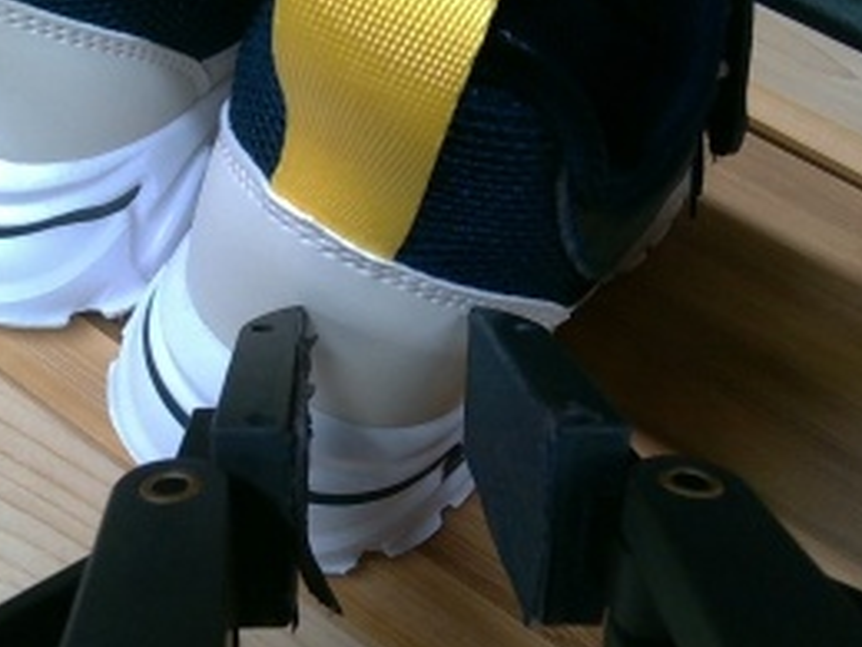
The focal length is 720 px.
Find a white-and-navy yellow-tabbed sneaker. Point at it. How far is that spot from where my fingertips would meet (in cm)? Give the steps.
Where the fingertips would meet: pixel (387, 357), depth ≈ 11.2 cm
White-and-navy yellow-tabbed sneaker: pixel (489, 77), depth ≈ 9.1 cm
Ahead = object depth - fingertip depth = 9.1 - 11.2 = -2.1 cm
Right of the fingertips ≈ 1.1 cm
Down from the fingertips ≈ -3.7 cm
Total distance = sqrt(ahead^2 + right^2 + down^2) = sqrt((-2.1)^2 + 1.1^2 + (-3.7)^2) = 4.4 cm
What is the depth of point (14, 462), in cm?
15.6
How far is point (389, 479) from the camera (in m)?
0.119
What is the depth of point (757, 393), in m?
0.189
